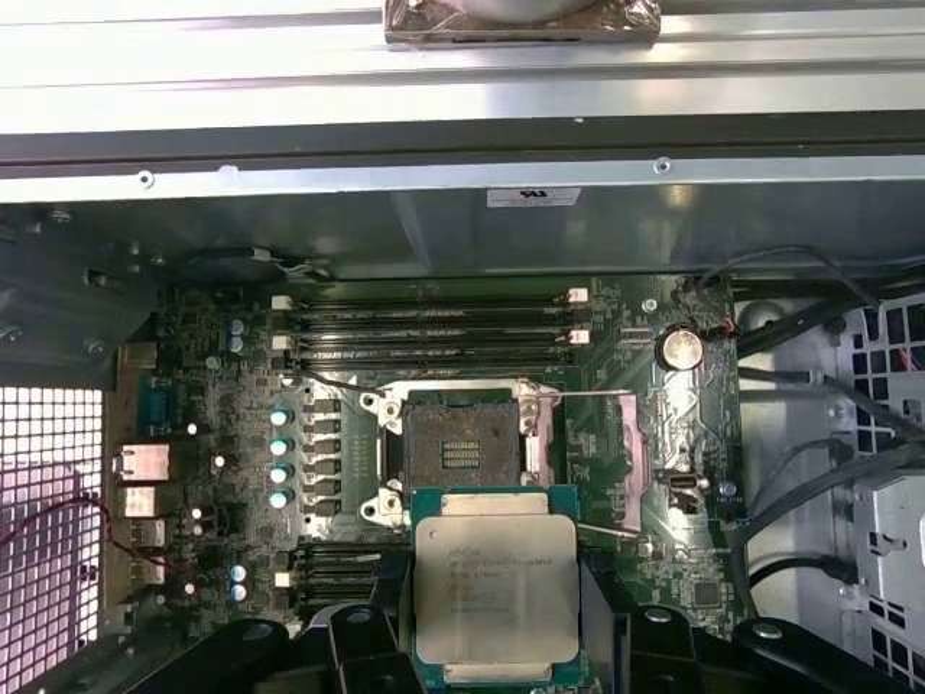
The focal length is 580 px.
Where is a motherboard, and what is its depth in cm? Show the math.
Position in the image: (304, 405)
Edge pixels: (121, 458), (739, 455)
Size in pixels = √((739 - 121)² + (458 - 455)²) = 618 px
True size ≈ 30.0 cm
Distance from the camera = focal length · true size / size in pixels = 580 · 30.0 / 618 = 28.2 cm
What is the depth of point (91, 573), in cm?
25.1
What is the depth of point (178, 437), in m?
0.29
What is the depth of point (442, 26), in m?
0.32
